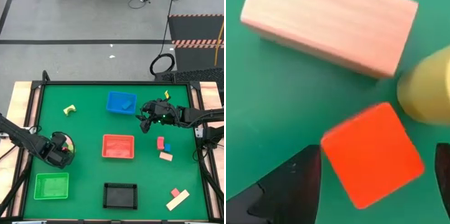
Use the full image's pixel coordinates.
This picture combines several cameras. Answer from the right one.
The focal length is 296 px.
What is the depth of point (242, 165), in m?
0.13
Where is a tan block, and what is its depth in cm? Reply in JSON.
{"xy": [327, 23], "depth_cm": 10.3}
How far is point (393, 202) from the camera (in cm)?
13.5
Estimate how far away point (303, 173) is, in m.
0.08
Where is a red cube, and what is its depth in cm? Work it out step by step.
Pixel: (373, 153)
Edge pixels: (351, 117), (392, 192)
Size in pixels = √((392 - 351)² + (192 - 117)²) = 85 px
Physical size ≈ 2.8 cm
Distance from the camera = focal length · physical size / size in pixels = 296 · 2.8 / 85 = 9.8 cm
